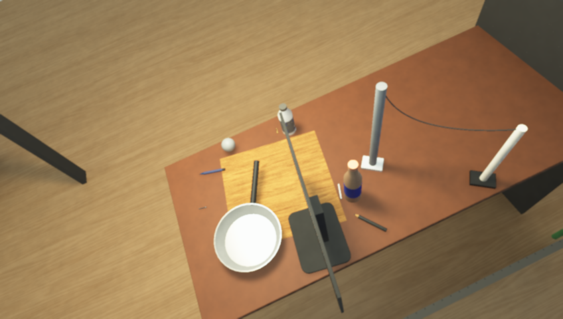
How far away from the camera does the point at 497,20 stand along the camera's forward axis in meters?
1.363

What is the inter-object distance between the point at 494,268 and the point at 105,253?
2241mm

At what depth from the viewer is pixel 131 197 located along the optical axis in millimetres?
2263

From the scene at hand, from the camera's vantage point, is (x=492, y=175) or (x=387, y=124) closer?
(x=492, y=175)

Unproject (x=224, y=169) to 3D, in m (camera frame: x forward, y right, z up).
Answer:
(1.322, -0.230, -0.039)

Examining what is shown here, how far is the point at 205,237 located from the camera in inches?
47.26

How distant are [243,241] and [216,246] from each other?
0.096m

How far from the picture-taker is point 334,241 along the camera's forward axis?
1.098 meters

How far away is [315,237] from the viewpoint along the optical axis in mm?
1116

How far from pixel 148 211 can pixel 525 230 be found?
222.1cm

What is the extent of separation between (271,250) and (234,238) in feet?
0.480

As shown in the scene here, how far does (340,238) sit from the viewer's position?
1099 mm

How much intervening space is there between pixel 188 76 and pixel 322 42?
115.7cm

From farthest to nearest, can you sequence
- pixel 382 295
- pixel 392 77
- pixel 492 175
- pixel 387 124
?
pixel 382 295, pixel 392 77, pixel 387 124, pixel 492 175

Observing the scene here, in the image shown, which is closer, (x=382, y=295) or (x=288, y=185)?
(x=288, y=185)

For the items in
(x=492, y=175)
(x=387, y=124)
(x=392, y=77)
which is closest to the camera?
(x=492, y=175)

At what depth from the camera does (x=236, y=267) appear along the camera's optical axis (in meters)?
1.094

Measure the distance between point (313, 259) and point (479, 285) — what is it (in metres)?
0.475

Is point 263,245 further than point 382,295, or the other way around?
point 382,295

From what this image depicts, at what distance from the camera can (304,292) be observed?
1.752 m

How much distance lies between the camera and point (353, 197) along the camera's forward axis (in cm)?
112.4

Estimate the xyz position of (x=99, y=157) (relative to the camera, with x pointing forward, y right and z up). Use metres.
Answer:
(2.497, -1.397, 0.013)

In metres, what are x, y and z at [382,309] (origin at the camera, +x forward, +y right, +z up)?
(1.645, 0.508, -0.756)
